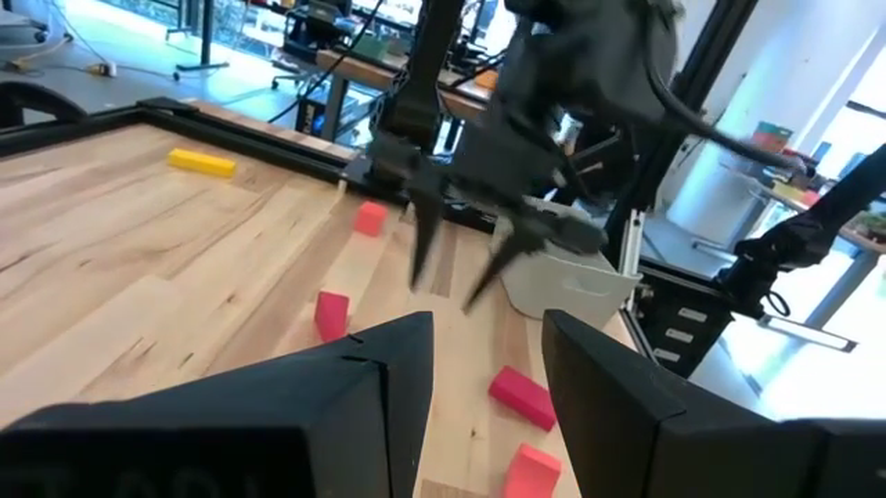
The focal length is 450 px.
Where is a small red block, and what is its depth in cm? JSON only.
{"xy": [515, 389], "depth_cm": 38.8}
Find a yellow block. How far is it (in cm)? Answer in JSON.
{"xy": [186, 159], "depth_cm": 57.5}
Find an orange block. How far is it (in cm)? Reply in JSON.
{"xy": [533, 471], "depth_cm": 30.5}
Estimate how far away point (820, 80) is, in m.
3.43
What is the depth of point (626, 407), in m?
0.07
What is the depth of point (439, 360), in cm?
41.0
